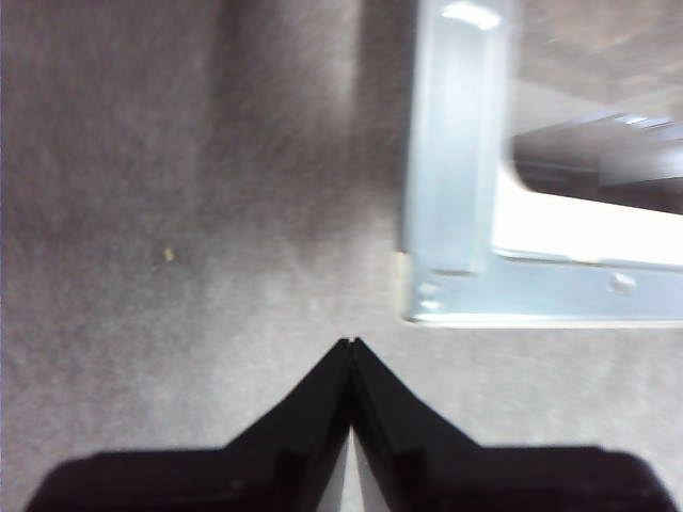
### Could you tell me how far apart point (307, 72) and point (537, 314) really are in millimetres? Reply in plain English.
distance from point (307, 72) to point (537, 314) is roughly 108 millimetres

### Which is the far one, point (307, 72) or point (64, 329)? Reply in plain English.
Measured from the camera, the farther of point (307, 72) and point (64, 329) is point (307, 72).

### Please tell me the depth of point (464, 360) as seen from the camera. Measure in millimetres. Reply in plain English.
The distance from the camera to point (464, 360) comes out to 206 millimetres.

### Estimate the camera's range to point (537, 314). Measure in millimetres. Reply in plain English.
Point (537, 314) appears at a camera distance of 145 millimetres.

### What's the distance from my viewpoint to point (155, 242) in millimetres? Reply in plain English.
In this image, the depth of point (155, 242) is roughly 150 millimetres.

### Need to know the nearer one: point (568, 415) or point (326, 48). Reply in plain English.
Of point (568, 415) and point (326, 48), nearest the camera position is point (326, 48).

